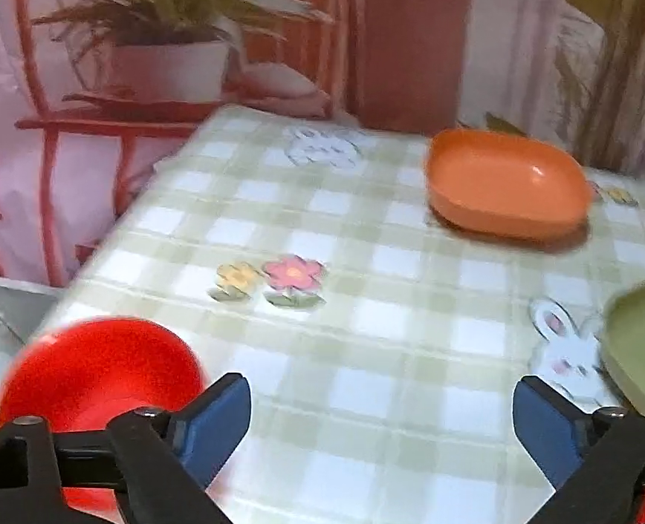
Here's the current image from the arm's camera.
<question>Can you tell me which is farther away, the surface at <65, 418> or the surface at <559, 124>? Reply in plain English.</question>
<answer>It would be the surface at <559, 124>.</answer>
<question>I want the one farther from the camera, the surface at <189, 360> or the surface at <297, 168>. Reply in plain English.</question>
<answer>That would be the surface at <297, 168>.</answer>
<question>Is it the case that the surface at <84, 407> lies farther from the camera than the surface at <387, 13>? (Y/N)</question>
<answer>N</answer>
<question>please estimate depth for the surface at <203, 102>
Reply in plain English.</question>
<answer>Depth: 65.7 cm.</answer>
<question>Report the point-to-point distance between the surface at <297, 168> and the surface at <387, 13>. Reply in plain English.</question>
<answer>It comes to 19.3 cm.</answer>
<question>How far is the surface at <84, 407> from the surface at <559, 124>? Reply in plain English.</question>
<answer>Around 55.4 cm.</answer>
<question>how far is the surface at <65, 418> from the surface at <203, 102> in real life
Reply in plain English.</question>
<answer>Estimated: 45.7 cm.</answer>
